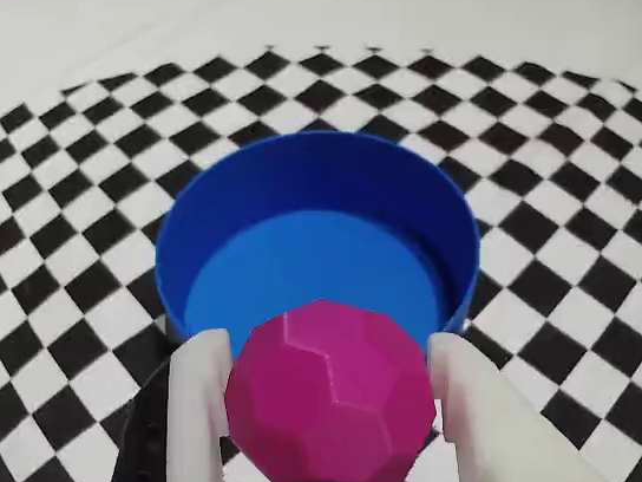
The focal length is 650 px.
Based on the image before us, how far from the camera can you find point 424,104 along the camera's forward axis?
0.30 metres

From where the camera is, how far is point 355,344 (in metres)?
0.11

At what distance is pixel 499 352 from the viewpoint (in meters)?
0.21

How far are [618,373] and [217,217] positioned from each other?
0.513 ft

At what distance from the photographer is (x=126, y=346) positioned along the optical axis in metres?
0.22

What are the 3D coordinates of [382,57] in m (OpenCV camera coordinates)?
(0.032, -0.097, 0.330)

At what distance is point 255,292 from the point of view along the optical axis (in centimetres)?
23.3

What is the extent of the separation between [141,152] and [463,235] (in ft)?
0.51

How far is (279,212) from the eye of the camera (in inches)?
10.04

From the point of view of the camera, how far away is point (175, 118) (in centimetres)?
30.2

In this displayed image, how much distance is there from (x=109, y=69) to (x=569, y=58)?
0.26 meters

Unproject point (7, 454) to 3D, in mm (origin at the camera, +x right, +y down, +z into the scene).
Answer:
(-113, 74, 189)

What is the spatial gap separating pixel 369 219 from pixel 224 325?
0.07m

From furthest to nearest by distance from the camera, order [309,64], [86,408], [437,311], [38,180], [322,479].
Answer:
[309,64]
[38,180]
[437,311]
[86,408]
[322,479]

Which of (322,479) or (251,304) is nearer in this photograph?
(322,479)

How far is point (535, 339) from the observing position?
216 mm

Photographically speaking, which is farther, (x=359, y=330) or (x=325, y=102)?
(x=325, y=102)

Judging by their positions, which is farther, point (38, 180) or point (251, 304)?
point (38, 180)

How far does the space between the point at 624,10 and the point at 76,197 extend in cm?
36.4

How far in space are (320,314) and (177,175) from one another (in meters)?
0.18

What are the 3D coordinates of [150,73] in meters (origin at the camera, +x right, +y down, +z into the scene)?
(-0.094, -0.090, 0.330)

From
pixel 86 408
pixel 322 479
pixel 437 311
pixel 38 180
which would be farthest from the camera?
pixel 38 180

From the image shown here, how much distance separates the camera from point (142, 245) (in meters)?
0.25
